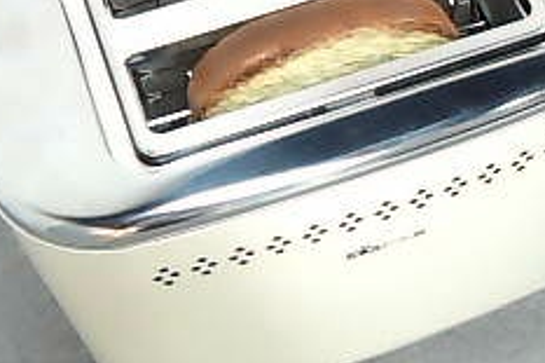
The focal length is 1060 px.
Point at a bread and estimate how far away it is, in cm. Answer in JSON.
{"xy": [316, 43], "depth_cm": 36.3}
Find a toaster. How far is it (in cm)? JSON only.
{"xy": [242, 254], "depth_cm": 36.1}
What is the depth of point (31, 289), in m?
0.532
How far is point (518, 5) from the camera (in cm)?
37.4
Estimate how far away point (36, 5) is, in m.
0.371
